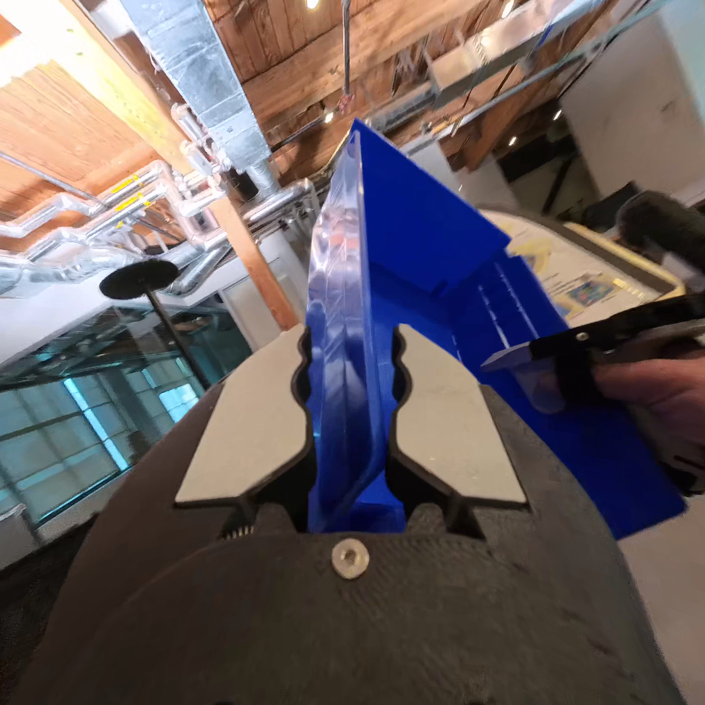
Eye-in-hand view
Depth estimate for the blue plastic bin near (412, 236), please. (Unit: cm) 32.3 centimeters.
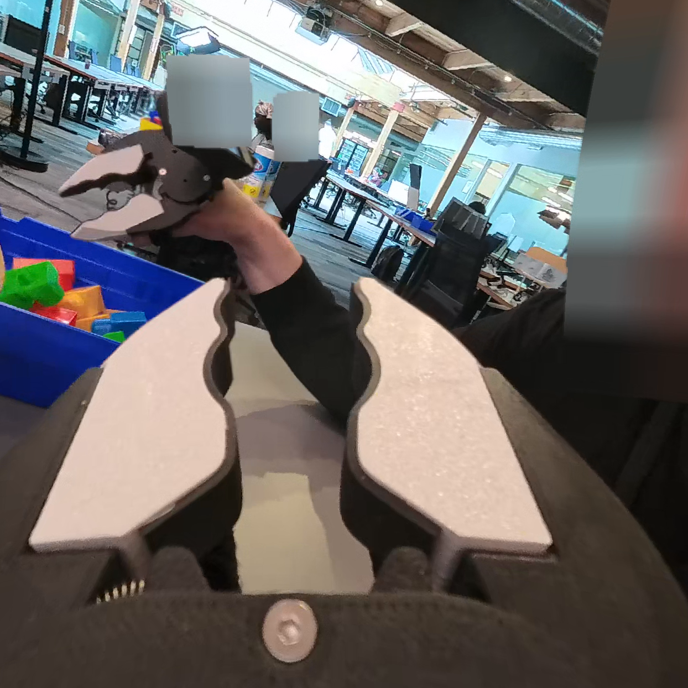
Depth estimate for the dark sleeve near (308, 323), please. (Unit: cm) 52.3 centimeters.
